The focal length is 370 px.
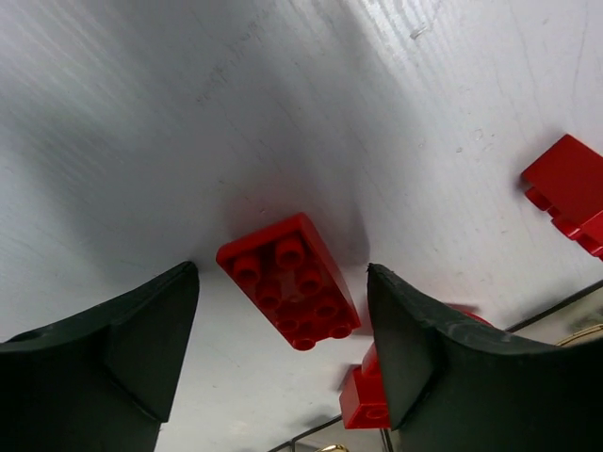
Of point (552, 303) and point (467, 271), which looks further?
point (552, 303)

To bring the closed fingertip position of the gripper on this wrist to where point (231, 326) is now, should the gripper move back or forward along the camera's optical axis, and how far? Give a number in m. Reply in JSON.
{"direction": "forward", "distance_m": 0.028}

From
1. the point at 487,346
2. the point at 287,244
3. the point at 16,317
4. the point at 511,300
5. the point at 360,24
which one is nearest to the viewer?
the point at 487,346

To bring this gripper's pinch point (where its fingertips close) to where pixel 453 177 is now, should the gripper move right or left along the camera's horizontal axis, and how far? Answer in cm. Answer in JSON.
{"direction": "right", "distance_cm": 6.3}

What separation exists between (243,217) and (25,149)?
0.234 ft

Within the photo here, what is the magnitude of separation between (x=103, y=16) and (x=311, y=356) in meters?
0.174

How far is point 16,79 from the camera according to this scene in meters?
0.100

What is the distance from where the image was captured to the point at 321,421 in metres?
0.255

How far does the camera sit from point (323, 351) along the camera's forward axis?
0.654 feet

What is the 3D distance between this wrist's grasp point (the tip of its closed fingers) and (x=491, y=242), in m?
0.091

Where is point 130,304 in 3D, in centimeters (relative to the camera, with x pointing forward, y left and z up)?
(9.7, 4.3, -2.0)

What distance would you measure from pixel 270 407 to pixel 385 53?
0.699ft

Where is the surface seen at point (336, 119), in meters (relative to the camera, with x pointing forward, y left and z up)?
(0.116, -0.013, 0.035)

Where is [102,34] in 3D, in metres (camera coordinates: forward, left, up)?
(0.095, 0.050, 0.051)

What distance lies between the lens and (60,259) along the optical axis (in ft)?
0.465

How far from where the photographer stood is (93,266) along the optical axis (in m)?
0.146

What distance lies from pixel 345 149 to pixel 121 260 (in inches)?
3.78

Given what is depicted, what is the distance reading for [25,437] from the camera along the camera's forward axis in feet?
0.200

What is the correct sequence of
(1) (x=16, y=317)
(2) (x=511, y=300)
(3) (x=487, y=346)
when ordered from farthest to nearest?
(2) (x=511, y=300) > (1) (x=16, y=317) > (3) (x=487, y=346)

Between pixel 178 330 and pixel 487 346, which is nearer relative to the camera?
pixel 487 346

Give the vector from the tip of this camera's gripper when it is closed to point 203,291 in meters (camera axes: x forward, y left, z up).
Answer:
(0.011, 0.034, -0.010)

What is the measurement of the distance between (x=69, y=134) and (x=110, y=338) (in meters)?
0.067

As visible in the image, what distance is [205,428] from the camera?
0.807 ft

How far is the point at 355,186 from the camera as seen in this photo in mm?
133

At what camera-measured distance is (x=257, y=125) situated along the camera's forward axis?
115 millimetres

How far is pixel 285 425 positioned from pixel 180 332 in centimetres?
16.3

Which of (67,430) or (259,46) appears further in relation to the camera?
(259,46)
